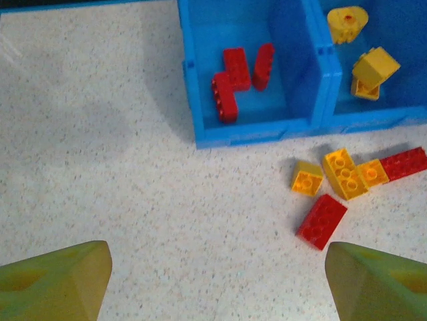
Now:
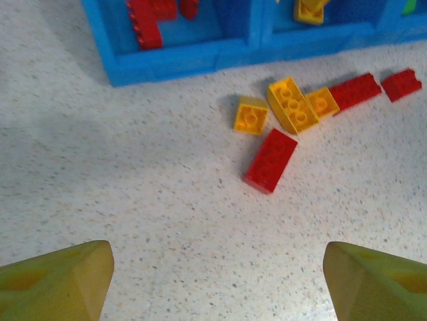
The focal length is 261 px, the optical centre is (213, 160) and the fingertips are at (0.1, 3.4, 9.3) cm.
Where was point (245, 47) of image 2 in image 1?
[308, 126]
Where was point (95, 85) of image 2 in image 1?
[180, 142]
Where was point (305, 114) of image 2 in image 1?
[355, 182]
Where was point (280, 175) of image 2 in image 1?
[330, 236]
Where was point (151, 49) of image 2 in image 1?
[229, 122]
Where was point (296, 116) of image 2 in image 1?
[347, 183]
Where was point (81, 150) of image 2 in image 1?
[166, 195]
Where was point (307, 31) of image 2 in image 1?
[364, 114]
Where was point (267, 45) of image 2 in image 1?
[328, 124]
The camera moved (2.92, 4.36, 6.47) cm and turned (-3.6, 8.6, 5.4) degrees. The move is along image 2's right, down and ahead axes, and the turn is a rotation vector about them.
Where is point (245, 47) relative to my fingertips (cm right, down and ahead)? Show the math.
Same point in image 1: (308, 126)
Lens distortion: small
Without the rotation = (308, 126) rotated by (3.6, -8.6, -5.4) degrees = (262, 104)
Shift in y = 104 − 47 = 57 px
Pixels from centre = 104 − 160 = -56 px
Depth = (focal length × move down − pixels from centre × move ahead) / shift = (261 × 4.36 − (-56) × 6.47) / 57 = (1137.96 − (-362.32)) / 57 = 1500.28 / 57 = 26.3 cm
Right of the camera = (x − centre x) × depth / focal length = (245 − 213) × 26.3 / 261 = 3.2 cm
Down from the camera = (y − centre y) × depth / focal length = (47 − 160) × 26.3 / 261 = -11.4 cm
From the fingertips = (right, down, depth) − fingertips = (3.2, -11.4, 26.3) − (0.1, 3.4, 9.3) = (3.1, -14.8, 17.0) cm
If I closed now, would that point be between the fingertips? no
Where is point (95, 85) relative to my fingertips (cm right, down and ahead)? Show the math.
Same point in image 1: (180, 142)
Lens distortion: small
Without the rotation = (180, 142) rotated by (3.6, -8.6, -5.4) degrees = (136, 130)
Shift in y = 130 − 85 = 45 px
Pixels from centre = 130 − 160 = -30 px
Depth = (focal length × move down − pixels from centre × move ahead) / shift = (261 × 4.36 − (-30) × 6.47) / 45 = (1137.96 − (-194.1)) / 45 = 1332.06 / 45 = 29.6 cm
Right of the camera ≈ -13.6 cm
Down from the camera ≈ -8.6 cm
From the fingertips = (right, down, depth) − fingertips = (-13.6, -8.6, 29.6) − (0.1, 3.4, 9.3) = (-13.7, -12.0, 20.3) cm
If I closed now, would that point be between the fingertips? no
